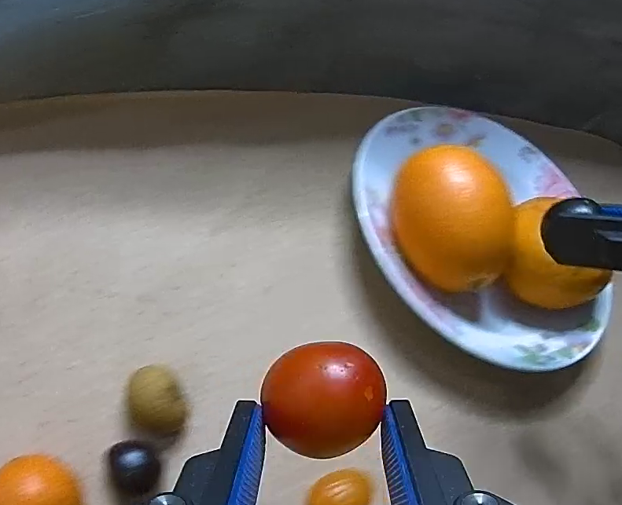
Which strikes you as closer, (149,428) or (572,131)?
(149,428)

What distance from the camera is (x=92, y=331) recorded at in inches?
7.28

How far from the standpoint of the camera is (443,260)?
0.206 m

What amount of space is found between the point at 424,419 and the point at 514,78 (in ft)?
0.728

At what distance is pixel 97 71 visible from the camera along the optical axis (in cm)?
20.1

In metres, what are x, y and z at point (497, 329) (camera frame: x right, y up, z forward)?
(0.097, -0.039, 0.237)

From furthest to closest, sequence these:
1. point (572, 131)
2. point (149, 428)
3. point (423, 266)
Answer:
point (572, 131) > point (423, 266) > point (149, 428)

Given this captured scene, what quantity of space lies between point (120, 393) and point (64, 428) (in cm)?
2.8

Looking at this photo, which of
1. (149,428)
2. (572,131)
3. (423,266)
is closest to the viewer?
(149,428)

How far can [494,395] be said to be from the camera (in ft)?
0.759

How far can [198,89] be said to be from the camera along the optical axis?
23.9 centimetres

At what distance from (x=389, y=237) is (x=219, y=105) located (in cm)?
12.1

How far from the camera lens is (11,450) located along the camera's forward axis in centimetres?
14.9

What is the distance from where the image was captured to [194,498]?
80 mm

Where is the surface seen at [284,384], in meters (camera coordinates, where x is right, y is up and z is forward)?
(-0.006, -0.030, 0.108)

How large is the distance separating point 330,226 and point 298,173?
35 mm

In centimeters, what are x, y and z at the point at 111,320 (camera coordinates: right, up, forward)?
(-8.4, -2.8, 19.0)

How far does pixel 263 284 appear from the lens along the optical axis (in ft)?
0.726

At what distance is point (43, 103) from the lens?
22.8 cm

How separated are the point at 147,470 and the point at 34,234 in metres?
0.118

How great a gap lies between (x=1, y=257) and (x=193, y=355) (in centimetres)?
10.0

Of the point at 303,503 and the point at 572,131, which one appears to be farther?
the point at 572,131

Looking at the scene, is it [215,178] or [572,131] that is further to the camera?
[572,131]
